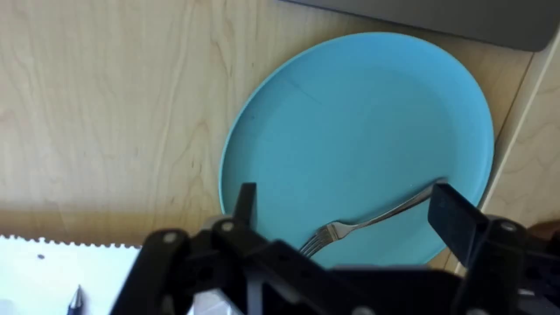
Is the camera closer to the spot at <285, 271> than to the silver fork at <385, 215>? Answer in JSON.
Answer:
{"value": true}
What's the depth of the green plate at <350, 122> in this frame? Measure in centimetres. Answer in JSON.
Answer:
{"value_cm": 29.5}
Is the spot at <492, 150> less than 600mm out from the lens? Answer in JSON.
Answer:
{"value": true}
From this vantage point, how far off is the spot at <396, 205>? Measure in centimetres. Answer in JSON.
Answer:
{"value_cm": 33.5}
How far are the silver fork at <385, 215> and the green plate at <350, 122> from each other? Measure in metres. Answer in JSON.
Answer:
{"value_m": 0.108}
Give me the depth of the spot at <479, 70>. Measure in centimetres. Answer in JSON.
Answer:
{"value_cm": 29.9}
